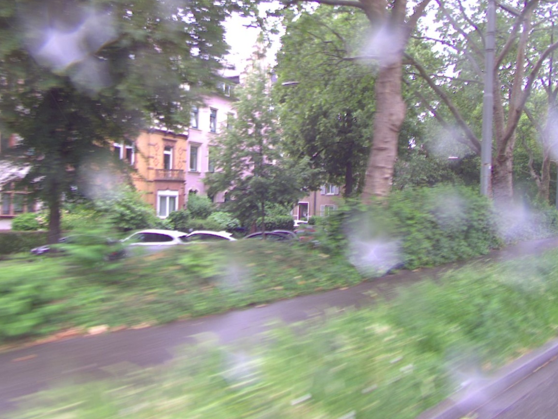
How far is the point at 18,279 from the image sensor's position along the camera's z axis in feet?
15.2

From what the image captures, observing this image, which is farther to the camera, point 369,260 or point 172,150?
point 172,150

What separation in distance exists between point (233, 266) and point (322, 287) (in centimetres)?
171

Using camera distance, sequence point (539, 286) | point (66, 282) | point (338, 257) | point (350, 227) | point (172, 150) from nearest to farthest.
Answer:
point (66, 282), point (539, 286), point (338, 257), point (350, 227), point (172, 150)

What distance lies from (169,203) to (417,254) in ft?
91.6

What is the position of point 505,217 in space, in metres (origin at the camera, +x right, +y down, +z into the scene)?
(8.00, 0.26, 18.23)

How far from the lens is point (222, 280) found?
6.93 metres

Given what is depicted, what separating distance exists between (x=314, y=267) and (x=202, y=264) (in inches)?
96.2

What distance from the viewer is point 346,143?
32.4m

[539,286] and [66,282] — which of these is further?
[539,286]

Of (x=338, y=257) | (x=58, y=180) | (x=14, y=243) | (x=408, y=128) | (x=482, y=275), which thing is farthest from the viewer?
(x=408, y=128)

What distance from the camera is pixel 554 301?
7032 millimetres

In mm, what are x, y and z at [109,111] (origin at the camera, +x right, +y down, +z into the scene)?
(-5767, -3228, 15961)

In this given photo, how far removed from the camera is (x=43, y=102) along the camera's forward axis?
14900 millimetres

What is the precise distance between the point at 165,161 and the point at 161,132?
387 centimetres

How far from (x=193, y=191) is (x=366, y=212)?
2758 cm

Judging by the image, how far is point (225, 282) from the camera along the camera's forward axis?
271 inches

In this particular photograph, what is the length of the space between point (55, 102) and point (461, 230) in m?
13.4

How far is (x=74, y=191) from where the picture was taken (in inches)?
617

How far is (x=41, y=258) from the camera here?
16.8 feet

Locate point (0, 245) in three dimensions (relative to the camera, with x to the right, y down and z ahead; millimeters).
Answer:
(-12313, 1526, 20187)

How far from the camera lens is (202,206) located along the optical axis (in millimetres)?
35272
